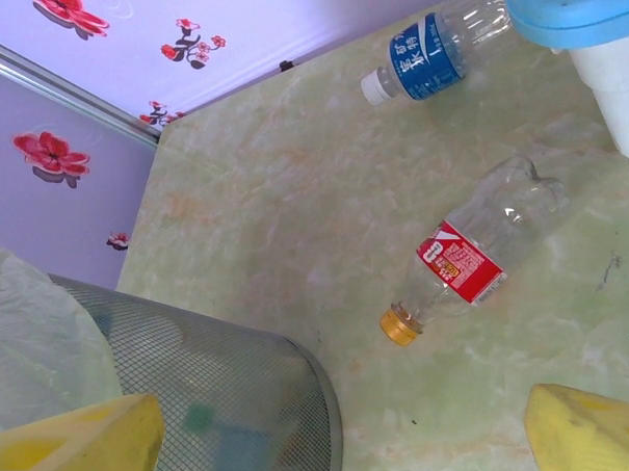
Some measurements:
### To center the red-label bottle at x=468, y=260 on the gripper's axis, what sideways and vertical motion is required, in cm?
8.7 centimeters right, 4.8 centimeters down

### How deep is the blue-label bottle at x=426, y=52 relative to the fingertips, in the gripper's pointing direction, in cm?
31.8 centimeters

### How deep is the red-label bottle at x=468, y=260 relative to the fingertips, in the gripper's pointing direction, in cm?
17.5 centimeters

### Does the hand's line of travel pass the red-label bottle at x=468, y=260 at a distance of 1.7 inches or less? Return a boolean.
false

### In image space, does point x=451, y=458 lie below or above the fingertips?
below

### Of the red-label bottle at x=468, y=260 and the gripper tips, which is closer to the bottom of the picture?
the gripper tips

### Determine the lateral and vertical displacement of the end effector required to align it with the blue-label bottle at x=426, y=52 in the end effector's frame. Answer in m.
0.077 meters right, 0.082 meters up

